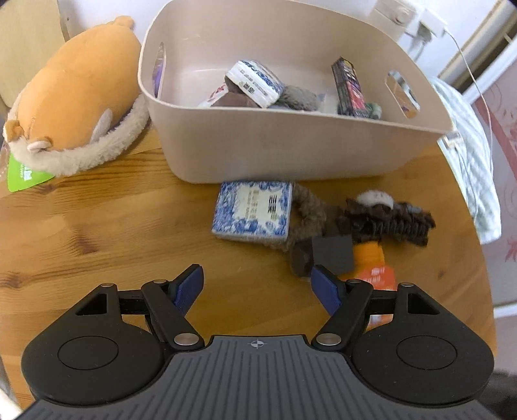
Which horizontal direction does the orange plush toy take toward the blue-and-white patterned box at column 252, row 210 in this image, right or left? right
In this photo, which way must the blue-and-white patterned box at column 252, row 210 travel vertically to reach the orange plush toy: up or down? up
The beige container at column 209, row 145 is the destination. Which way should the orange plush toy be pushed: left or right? right
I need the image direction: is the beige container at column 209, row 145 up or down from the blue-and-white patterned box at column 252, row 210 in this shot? up
